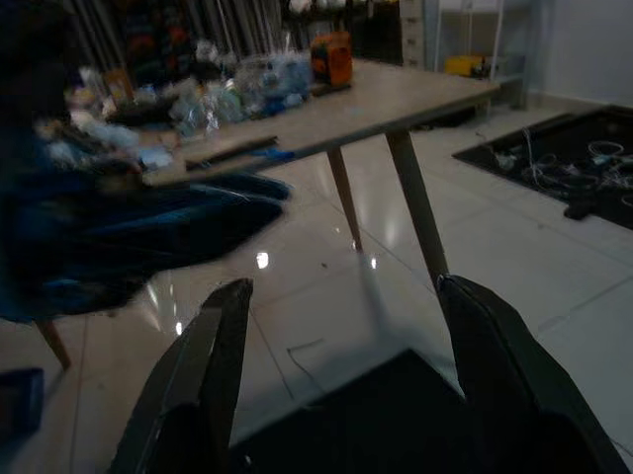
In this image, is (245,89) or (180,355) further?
(245,89)

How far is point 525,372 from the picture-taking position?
72 mm

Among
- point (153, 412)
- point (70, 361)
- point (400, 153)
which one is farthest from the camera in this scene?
point (70, 361)

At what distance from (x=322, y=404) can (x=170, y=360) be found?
994mm

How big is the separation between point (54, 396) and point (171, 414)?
4.599 ft

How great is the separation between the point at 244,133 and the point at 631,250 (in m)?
1.25

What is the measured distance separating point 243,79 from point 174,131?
7.98 inches

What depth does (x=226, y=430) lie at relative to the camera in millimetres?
86

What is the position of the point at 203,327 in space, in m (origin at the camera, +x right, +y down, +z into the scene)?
(-0.024, 0.021, 0.086)

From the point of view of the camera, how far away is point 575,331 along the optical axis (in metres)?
1.04

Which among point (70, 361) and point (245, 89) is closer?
point (245, 89)

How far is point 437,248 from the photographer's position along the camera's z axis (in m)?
0.88

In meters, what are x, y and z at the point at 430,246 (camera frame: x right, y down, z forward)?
(0.252, 0.034, 0.878)

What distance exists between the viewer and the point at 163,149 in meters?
0.81

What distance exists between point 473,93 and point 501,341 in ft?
2.57

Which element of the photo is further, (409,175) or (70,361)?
(70,361)

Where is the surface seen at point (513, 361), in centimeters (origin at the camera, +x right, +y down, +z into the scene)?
(3.7, 2.4, 7.4)

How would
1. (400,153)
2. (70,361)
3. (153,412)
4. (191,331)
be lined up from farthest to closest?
(70,361)
(400,153)
(191,331)
(153,412)

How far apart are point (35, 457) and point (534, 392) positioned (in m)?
1.31

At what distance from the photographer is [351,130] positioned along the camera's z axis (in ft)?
2.35

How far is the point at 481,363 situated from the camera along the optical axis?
85 mm

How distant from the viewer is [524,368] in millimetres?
73

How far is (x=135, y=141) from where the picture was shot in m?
0.84
